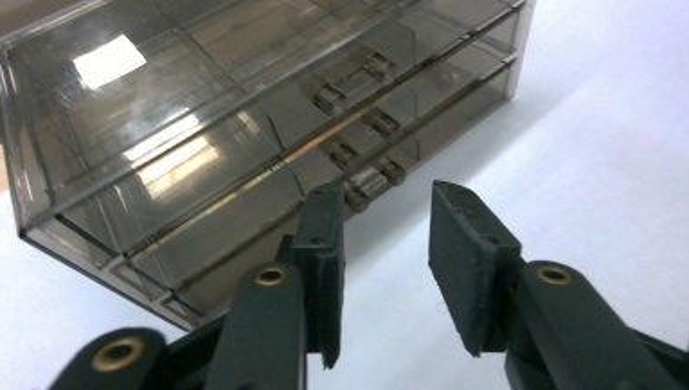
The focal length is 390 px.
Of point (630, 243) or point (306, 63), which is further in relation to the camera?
point (630, 243)

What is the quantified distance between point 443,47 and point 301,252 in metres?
0.14

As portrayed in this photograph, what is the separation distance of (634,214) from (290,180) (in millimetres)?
180

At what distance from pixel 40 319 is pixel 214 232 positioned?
12.7cm

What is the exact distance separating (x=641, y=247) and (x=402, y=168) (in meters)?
0.13

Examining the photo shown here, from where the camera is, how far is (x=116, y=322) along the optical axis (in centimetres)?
20.6

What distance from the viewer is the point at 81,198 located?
12.4 cm

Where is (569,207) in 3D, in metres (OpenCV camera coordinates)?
(0.123, 0.007, 0.209)

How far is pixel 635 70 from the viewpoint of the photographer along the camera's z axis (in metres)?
0.26

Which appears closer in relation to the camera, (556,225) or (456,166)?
(556,225)

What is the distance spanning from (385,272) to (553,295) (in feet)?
0.47

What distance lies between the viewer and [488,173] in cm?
22.9

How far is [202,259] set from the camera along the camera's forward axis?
0.573 feet

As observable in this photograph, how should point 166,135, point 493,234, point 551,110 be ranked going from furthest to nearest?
point 551,110 → point 166,135 → point 493,234

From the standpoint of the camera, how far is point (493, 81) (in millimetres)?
227

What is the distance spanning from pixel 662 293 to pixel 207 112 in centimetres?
21.3

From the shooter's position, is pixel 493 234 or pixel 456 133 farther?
pixel 456 133

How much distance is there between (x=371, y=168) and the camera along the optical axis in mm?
205

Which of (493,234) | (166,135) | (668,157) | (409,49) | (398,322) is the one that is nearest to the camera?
(493,234)

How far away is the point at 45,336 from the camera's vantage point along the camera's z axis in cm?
20.7

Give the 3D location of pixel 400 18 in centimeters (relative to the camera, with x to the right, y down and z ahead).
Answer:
(2.2, -7.1, 15.3)

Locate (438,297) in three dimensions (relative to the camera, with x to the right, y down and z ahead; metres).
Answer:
(0.046, 0.050, 0.190)

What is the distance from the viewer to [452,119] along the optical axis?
22.6 cm
